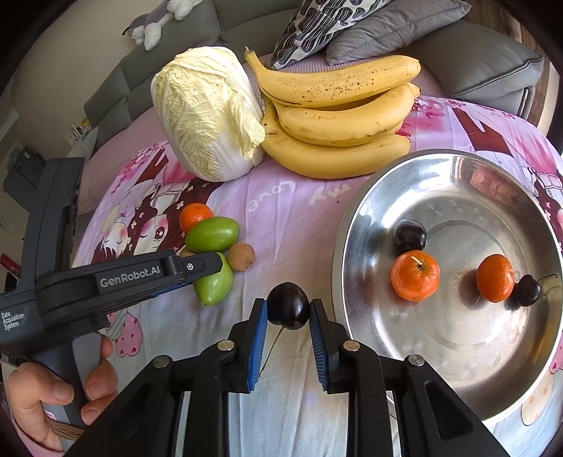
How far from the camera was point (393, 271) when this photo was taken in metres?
0.14

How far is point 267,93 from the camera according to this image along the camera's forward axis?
172 mm

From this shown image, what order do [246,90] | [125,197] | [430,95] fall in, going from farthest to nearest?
[125,197], [430,95], [246,90]

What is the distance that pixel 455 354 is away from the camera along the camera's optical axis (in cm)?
11.1

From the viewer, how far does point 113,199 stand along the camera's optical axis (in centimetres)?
37.6

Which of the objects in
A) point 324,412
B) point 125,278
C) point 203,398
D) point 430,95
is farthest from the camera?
point 430,95

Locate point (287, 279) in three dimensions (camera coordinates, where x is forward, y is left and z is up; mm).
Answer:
(183, -1, -27)

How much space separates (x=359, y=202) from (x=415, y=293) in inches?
3.11

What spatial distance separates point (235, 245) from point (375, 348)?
0.472ft

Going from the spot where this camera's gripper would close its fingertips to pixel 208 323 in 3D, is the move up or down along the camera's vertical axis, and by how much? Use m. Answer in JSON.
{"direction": "down", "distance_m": 0.035}

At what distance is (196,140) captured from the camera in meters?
0.18

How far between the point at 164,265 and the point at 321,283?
4.69 inches

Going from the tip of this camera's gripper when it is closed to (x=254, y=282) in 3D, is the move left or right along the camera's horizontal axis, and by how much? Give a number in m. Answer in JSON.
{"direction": "left", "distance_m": 0.029}

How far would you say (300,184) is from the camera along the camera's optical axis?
0.736 ft

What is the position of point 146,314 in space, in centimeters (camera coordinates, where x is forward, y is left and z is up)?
(21.4, 16.8, -8.0)

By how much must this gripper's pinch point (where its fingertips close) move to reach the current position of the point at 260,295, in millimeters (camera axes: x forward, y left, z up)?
(54, 23, -4)

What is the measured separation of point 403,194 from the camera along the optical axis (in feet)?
0.56

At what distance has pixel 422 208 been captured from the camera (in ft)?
0.55

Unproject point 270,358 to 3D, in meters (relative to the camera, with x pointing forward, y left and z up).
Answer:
(0.156, 0.012, -0.088)

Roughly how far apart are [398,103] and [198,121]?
0.643ft

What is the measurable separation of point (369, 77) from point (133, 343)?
395mm

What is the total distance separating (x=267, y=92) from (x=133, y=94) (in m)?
1.44

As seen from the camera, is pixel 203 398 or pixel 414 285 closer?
pixel 203 398

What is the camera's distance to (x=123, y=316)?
22.5cm

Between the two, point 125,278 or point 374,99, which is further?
point 374,99

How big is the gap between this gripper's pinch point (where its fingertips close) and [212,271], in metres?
0.07

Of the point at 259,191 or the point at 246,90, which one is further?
the point at 259,191
